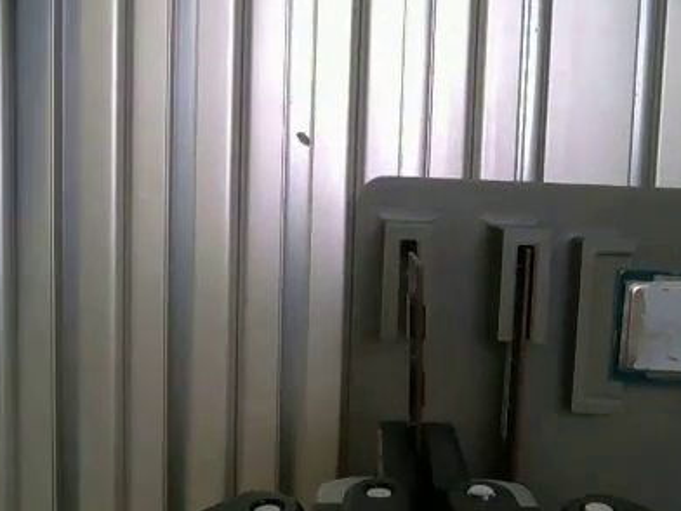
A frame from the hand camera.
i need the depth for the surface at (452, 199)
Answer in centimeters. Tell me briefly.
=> In this image, the depth of the surface at (452, 199) is roughly 22.5 centimeters.
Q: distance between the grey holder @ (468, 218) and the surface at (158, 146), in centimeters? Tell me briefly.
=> The distance from the grey holder @ (468, 218) to the surface at (158, 146) is 10.8 centimeters.
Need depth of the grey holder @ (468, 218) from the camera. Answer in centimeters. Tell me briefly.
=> The camera is separated from the grey holder @ (468, 218) by 22.5 centimeters.
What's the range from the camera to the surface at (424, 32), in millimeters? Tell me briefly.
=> In camera coordinates, the surface at (424, 32) has a depth of 232 millimeters.
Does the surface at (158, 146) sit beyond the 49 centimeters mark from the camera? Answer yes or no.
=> no
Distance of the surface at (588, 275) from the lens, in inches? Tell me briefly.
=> From the lens, the surface at (588, 275) is about 8.6 inches away.
